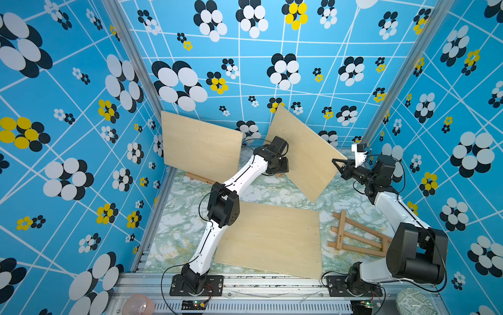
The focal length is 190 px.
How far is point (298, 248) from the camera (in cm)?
84.0
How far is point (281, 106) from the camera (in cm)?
100.3
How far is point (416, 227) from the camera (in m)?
0.46
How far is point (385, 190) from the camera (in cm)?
63.3
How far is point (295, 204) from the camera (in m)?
0.98
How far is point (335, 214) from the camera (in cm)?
93.3
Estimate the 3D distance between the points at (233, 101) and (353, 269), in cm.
91.3
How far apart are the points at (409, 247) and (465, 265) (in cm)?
43.4
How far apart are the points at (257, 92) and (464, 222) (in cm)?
95.8
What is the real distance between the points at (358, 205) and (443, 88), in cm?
58.0
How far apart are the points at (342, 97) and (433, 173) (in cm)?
52.0
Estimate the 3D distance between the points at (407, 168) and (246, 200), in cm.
77.7
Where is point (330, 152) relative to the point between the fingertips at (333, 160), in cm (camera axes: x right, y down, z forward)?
-1.5, -3.3, -1.3
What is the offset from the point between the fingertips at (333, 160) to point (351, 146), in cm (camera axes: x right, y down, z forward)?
3.9, -4.9, -8.7
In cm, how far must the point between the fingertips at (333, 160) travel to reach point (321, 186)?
13.8
